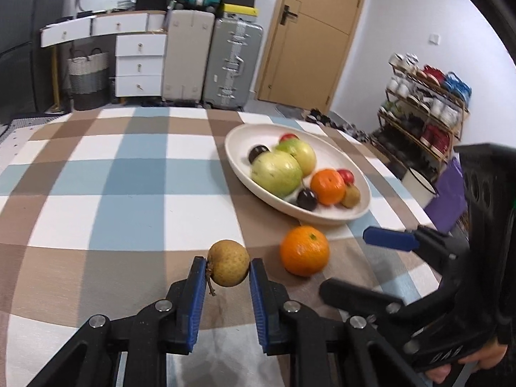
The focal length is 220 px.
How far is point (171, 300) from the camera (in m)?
0.080
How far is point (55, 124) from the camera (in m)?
0.277
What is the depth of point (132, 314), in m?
0.122
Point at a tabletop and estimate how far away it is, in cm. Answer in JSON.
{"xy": [98, 211], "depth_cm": 17.5}
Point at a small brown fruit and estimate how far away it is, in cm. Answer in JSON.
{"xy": [228, 263], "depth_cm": 11.1}
